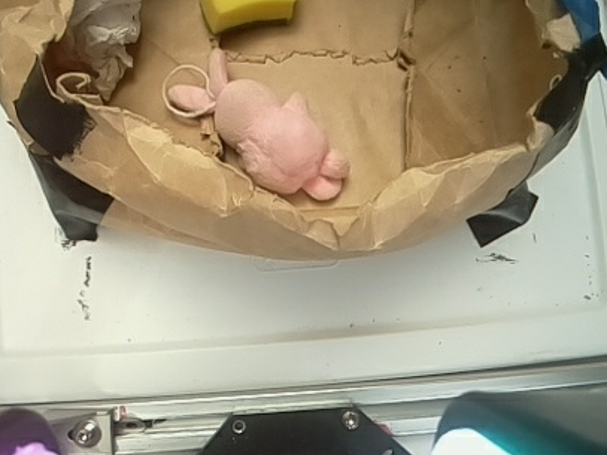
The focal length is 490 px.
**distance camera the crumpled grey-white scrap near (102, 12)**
241 millimetres

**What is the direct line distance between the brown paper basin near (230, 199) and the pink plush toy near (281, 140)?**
97 millimetres

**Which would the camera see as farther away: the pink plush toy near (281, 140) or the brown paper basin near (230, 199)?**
the pink plush toy

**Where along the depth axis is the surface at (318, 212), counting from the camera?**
281 millimetres

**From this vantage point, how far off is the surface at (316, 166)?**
255 millimetres

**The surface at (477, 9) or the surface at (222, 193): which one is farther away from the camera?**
the surface at (477, 9)

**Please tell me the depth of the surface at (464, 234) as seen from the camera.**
291 millimetres

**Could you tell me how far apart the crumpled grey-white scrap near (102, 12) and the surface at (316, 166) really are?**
134 millimetres

